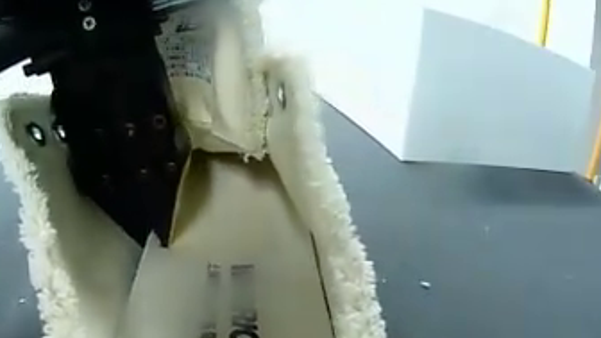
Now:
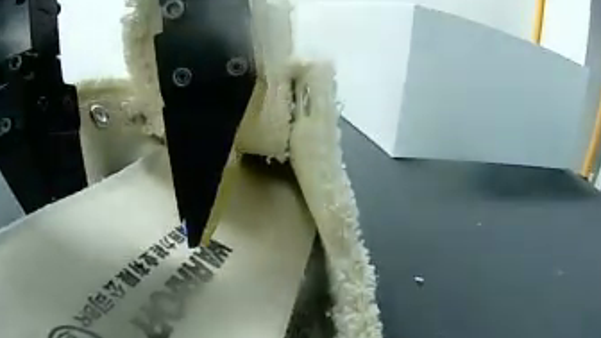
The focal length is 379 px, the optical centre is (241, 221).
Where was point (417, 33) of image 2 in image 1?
[427, 37]
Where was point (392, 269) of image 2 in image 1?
[398, 273]
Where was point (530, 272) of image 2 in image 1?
[536, 276]
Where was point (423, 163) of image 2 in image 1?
[432, 167]
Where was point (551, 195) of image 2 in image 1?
[557, 198]
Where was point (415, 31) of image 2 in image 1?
[425, 35]
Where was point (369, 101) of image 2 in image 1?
[379, 105]
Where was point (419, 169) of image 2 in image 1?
[429, 172]
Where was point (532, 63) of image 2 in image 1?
[537, 66]
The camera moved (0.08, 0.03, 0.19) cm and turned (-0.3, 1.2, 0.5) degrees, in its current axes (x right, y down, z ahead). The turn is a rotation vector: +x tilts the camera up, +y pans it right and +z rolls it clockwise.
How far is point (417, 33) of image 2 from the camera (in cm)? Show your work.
Match in image 1: (427, 37)
Lens distortion: too large to triangulate
Depth ≈ 26.1 cm
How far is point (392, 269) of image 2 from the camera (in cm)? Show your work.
Match in image 1: (398, 273)
Lens distortion: too large to triangulate
Depth ≈ 18.5 cm
